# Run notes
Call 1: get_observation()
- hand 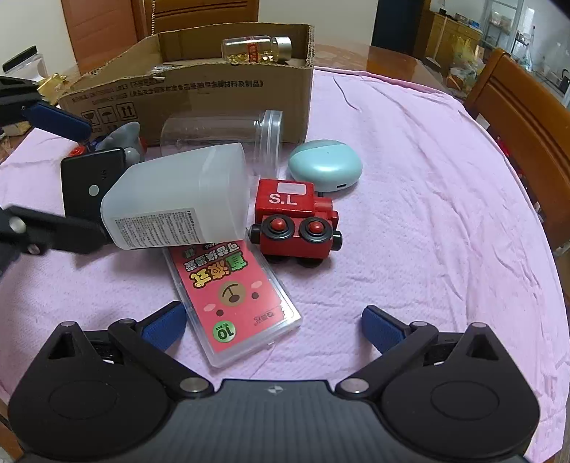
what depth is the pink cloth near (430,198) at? 0.208 m
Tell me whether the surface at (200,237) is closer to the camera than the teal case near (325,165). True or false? True
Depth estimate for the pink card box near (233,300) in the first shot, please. 0.142 m
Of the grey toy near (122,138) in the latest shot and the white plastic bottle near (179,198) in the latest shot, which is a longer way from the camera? The grey toy
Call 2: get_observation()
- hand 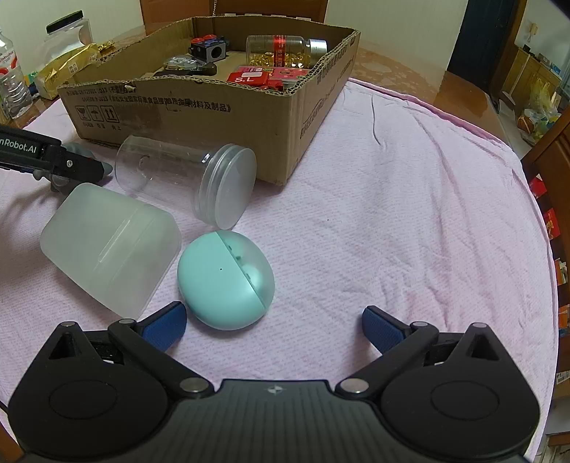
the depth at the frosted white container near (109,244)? 0.118 m
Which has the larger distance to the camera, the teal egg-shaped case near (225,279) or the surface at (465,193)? The surface at (465,193)
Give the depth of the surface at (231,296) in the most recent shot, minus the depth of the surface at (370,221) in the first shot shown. -0.061 m
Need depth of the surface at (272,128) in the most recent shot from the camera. 0.151 m
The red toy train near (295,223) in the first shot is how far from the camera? 0.154 m
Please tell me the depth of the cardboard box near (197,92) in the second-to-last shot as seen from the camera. 0.188 m
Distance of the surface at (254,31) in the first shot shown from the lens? 0.332 m
